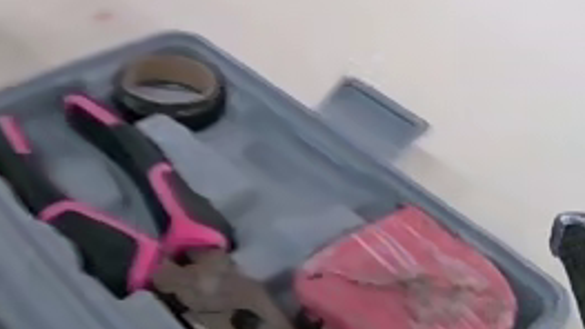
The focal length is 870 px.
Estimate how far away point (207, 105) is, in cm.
33.1
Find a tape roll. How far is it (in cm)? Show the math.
Position in the image: (163, 83)
Endpoints: (114, 81), (226, 97)
Apparent span = √((226 - 114)² + (97 - 81)²) = 113 px
Actual span ≈ 4.4 cm
Depth = focal length × actual span / apparent span = 870 × 4.4 / 113 = 33.9 cm
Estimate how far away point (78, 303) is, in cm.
24.7
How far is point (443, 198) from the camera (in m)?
0.321
